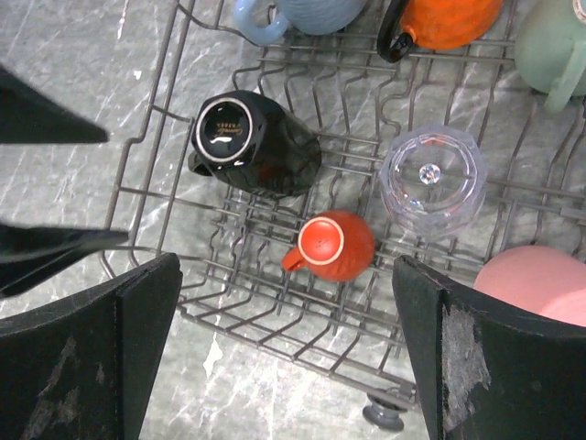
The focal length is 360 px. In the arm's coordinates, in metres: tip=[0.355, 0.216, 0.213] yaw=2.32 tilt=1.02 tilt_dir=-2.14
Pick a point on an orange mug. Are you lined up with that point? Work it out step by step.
Orange mug: pixel (334, 247)
Going straight down, the gripper lands at: (370, 253)
Gap right in the picture ≈ -0.021 m
Gap up in the picture ≈ 0.006 m
Picture right, in the arm's axes = (cos(yaw), sin(yaw)) = (cos(2.32), sin(2.32)) = (-0.681, 0.732)
Picture up, in the arm's axes = (-sin(yaw), cos(yaw)) = (-0.732, -0.681)
Move = gap right × picture right + gap up × picture up = -0.021 × (-0.681, 0.732) + 0.006 × (-0.732, -0.681) = (0.010, -0.019) m
New position = tip + move = (0.355, 0.216) + (0.010, -0.019) = (0.365, 0.197) m
Length of the move = √(0.010² + (-0.019)²) = 0.021 m
Lined up (within 0.02 m)? 0.021 ≥ 0.02, so no
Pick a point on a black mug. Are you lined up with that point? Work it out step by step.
Black mug: pixel (251, 144)
Going straight down, the gripper lands at: (370, 253)
Gap right in the picture ≈ -0.064 m
Gap up in the picture ≈ 0.076 m
Picture right, in the arm's axes = (cos(yaw), sin(yaw)) = (cos(2.32), sin(2.32)) = (-0.681, 0.732)
Picture up, in the arm's axes = (-sin(yaw), cos(yaw)) = (-0.732, -0.681)
Move = gap right × picture right + gap up × picture up = -0.064 × (-0.681, 0.732) + 0.076 × (-0.732, -0.681) = (-0.012, -0.099) m
New position = tip + move = (0.355, 0.216) + (-0.012, -0.099) = (0.343, 0.117) m
Length of the move = √((-0.012)² + (-0.099)²) = 0.100 m
Lined up (within 0.02 m)? 0.100 ≥ 0.02, so no
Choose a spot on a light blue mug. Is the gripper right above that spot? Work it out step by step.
Light blue mug: pixel (316, 17)
Going straight down, the gripper lands at: (370, 253)
Gap right in the picture ≈ -0.043 m
Gap up in the picture ≈ 0.214 m
Picture right, in the arm's axes = (cos(yaw), sin(yaw)) = (cos(2.32), sin(2.32)) = (-0.681, 0.732)
Picture up, in the arm's axes = (-sin(yaw), cos(yaw)) = (-0.732, -0.681)
Move = gap right × picture right + gap up × picture up = -0.043 × (-0.681, 0.732) + 0.214 × (-0.732, -0.681) = (-0.127, -0.177) m
New position = tip + move = (0.355, 0.216) + (-0.127, -0.177) = (0.228, 0.039) m
Length of the move = √((-0.127)² + (-0.177)²) = 0.218 m
Lined up (within 0.02 m)? 0.218 ≥ 0.02, so no
